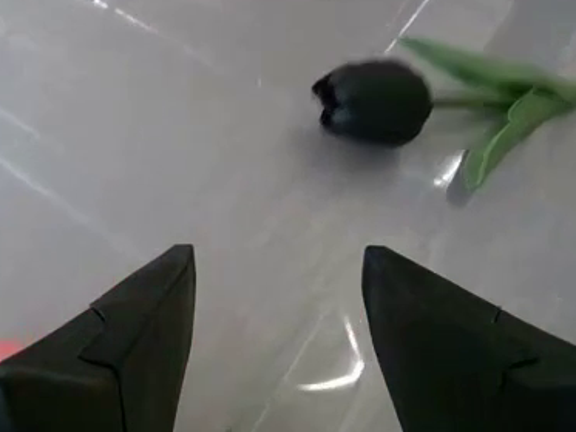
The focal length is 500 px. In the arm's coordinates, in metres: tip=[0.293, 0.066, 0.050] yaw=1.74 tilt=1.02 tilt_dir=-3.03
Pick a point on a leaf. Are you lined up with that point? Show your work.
Leaf: pixel (491, 74)
Going straight down, the gripper lands at: (255, 365)
Gap right in the image: about 0.113 m
Gap up in the image: about 0.133 m
Image right, in the arm's axes = (cos(yaw), sin(yaw)) = (cos(1.74), sin(1.74)) = (-0.168, 0.986)
Image up, in the arm's axes = (-sin(yaw), cos(yaw)) = (-0.986, -0.168)
Move = gap right * image right + gap up * image up = 0.113 * (-0.168, 0.986) + 0.133 * (-0.986, -0.168) = (-0.150, 0.089) m
Goal = tip + move = (0.293, 0.066) + (-0.150, 0.089) = (0.143, 0.155) m
Length of the move = sqrt((-0.150)^2 + 0.089^2) = 0.174 m
Lined up (within 0.02 m)? 0.174 >= 0.02, so no
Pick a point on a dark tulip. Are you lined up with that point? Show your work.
Dark tulip: pixel (376, 96)
Going straight down, the gripper lands at: (255, 365)
Gap right in the image: about 0.045 m
Gap up in the image: about 0.094 m
Image right, in the arm's axes = (cos(yaw), sin(yaw)) = (cos(1.74), sin(1.74)) = (-0.168, 0.986)
Image up, in the arm's axes = (-sin(yaw), cos(yaw)) = (-0.986, -0.168)
Move = gap right * image right + gap up * image up = 0.045 * (-0.168, 0.986) + 0.094 * (-0.986, -0.168) = (-0.100, 0.029) m
Goal = tip + move = (0.293, 0.066) + (-0.100, 0.029) = (0.193, 0.095) m
Length of the move = sqrt((-0.100)^2 + 0.029^2) = 0.104 m
Lined up (within 0.02 m)? 0.104 >= 0.02, so no
